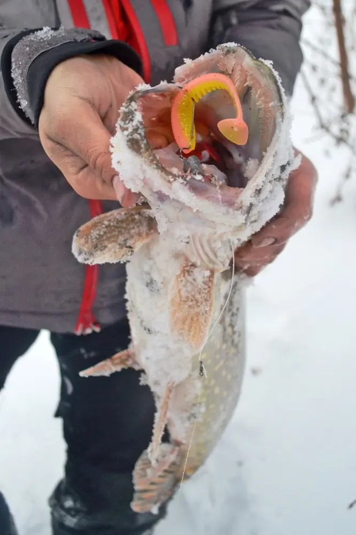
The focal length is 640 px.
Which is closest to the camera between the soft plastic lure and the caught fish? soft plastic lure
